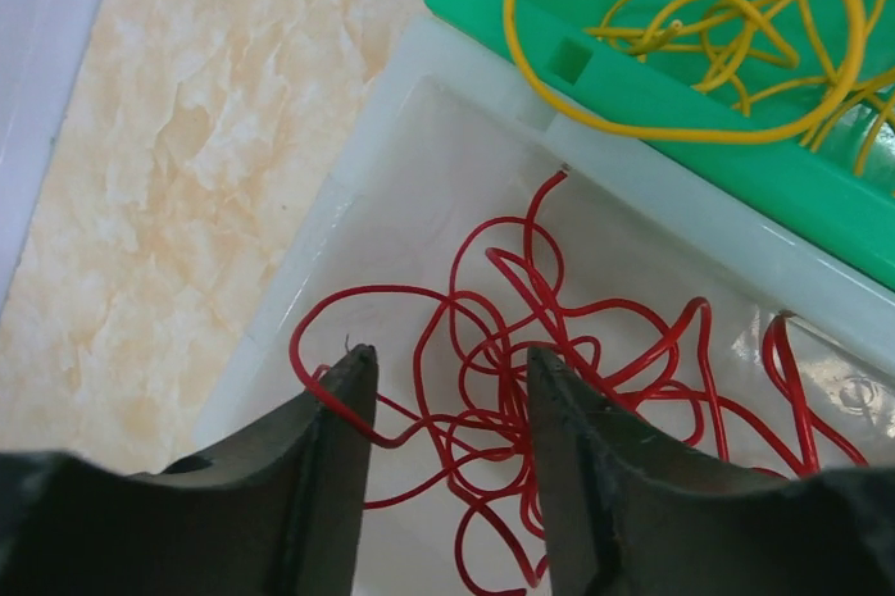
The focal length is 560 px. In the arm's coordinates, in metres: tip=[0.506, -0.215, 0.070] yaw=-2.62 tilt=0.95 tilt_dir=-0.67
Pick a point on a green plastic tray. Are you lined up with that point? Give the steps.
Green plastic tray: at (836, 208)
Where the gripper would land, going straight down: (503, 345)
Offset right in the image ≈ 0.082 m
Offset up in the image ≈ 0.034 m
Image right, in the arm's axes = (cos(yaw), sin(yaw)) = (cos(-2.62), sin(-2.62)) = (-0.867, -0.498)
Image up, in the arm's axes = (-sin(yaw), cos(yaw)) = (0.498, -0.867)
Move = offset right · image right + offset up · image up = 0.082 · (-0.867, -0.498) + 0.034 · (0.498, -0.867) = (-0.054, -0.070) m
New position = tip + move = (0.506, -0.215) + (-0.054, -0.070) = (0.452, -0.285) m
Distance to move = √((-0.054)² + (-0.070)²) = 0.088 m
Lined up (within 0.02 m)? 0.088 ≥ 0.02, so no
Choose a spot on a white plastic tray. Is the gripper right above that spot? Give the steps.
White plastic tray: at (459, 141)
Where the gripper would land, going straight down: (503, 345)
Offset right in the image ≈ 0.010 m, after correcting for the viewing angle (in raw pixels, the point is left of the landing spot)
Offset up in the image ≈ 0.054 m
Image right, in the arm's axes = (cos(yaw), sin(yaw)) = (cos(-2.62), sin(-2.62)) = (-0.867, -0.498)
Image up, in the arm's axes = (-sin(yaw), cos(yaw)) = (0.498, -0.867)
Move = offset right · image right + offset up · image up = 0.010 · (-0.867, -0.498) + 0.054 · (0.498, -0.867) = (0.018, -0.052) m
New position = tip + move = (0.506, -0.215) + (0.018, -0.052) = (0.524, -0.267) m
Distance to move = √(0.018² + (-0.052)²) = 0.055 m
Lined up (within 0.02 m)? 0.055 ≥ 0.02, so no
